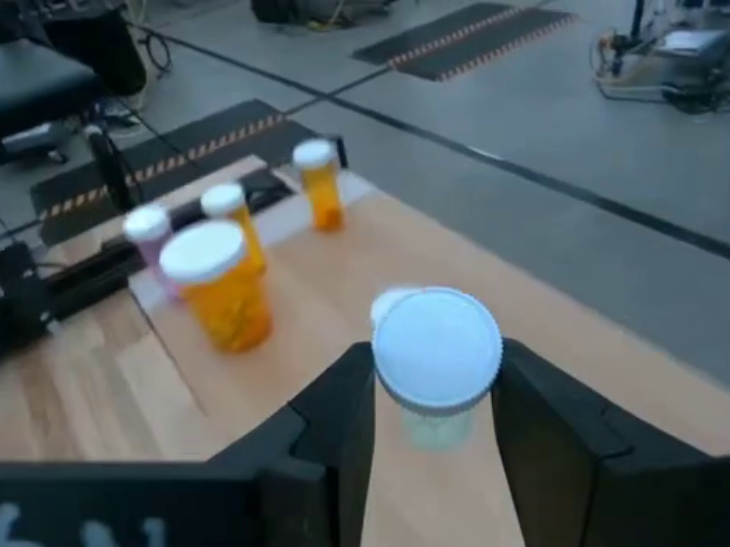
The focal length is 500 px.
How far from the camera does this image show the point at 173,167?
8.941ft

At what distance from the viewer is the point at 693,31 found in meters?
2.71

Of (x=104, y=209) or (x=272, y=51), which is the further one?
(x=272, y=51)

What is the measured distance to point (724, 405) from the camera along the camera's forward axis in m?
0.21

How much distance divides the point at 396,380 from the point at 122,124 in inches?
148.50

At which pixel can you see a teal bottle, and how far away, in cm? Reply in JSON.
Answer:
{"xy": [438, 356], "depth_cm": 9.6}

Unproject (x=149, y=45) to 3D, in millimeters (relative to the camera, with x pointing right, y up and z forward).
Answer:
(-1834, 1943, 4302)

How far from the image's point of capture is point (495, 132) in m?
2.51

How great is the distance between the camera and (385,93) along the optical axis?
3.11 meters

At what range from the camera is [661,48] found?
267.7 centimetres

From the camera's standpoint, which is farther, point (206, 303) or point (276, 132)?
point (276, 132)

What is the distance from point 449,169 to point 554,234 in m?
0.66

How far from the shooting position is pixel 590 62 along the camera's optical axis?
9.802 ft

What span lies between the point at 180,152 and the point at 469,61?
6.402ft

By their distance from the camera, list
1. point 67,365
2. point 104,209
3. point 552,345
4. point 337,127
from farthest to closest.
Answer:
point 337,127, point 104,209, point 67,365, point 552,345

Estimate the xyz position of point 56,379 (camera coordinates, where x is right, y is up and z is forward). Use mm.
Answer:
(-314, -108, 516)

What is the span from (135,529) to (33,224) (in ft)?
9.62

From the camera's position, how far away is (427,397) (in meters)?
0.09
